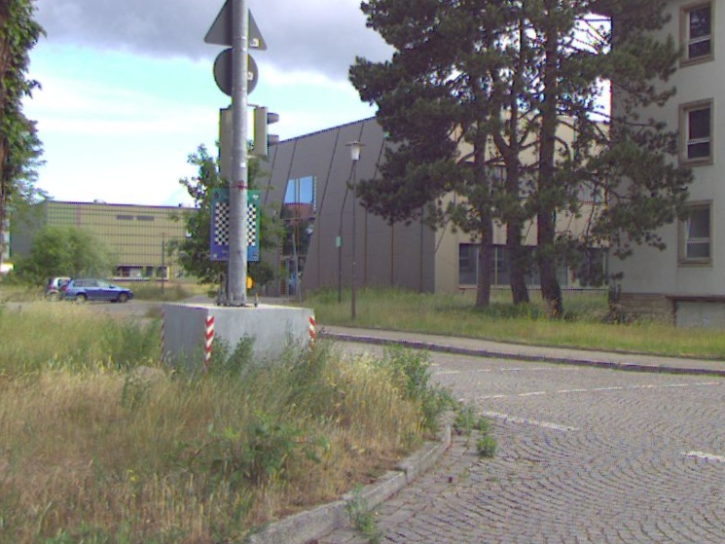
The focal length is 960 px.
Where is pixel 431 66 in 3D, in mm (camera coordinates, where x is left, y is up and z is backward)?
(-2455, 7012, -34135)

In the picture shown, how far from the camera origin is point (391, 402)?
9436 millimetres

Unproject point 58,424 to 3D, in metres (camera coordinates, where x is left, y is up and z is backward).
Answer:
(2.41, -1.16, -7.57)

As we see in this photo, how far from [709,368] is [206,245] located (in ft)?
32.1

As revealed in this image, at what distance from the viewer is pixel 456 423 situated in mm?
9405

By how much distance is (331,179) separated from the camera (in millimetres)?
56870

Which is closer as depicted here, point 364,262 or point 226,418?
point 226,418

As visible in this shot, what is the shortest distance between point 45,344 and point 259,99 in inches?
160

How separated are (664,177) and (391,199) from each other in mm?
9210

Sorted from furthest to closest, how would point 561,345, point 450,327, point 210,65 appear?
1. point 450,327
2. point 561,345
3. point 210,65

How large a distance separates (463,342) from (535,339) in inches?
65.2

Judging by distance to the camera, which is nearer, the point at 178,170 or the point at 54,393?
the point at 54,393

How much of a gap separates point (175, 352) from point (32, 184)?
31301 mm

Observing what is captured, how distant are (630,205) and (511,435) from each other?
22.5m

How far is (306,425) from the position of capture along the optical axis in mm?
7984

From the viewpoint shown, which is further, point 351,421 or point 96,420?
point 351,421

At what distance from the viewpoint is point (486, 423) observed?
9.63 m

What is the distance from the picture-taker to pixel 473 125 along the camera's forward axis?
31.0 m

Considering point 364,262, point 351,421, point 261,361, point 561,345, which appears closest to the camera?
point 351,421

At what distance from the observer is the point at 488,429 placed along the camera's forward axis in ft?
29.0

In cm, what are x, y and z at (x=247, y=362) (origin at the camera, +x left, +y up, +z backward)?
(118, -90, -982)

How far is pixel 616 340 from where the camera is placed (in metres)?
20.9

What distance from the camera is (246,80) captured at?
11857 mm
